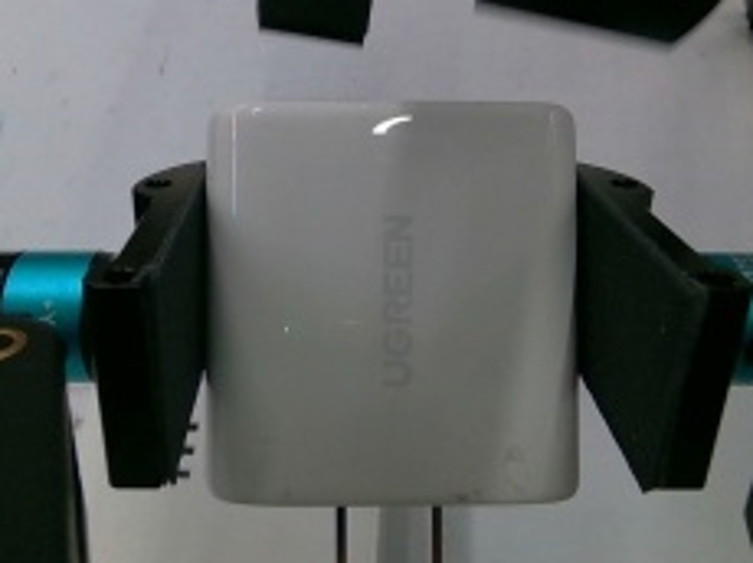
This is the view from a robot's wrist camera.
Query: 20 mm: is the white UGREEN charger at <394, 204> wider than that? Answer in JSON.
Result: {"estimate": true}
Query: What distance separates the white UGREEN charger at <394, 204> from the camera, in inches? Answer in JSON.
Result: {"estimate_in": 3.5}
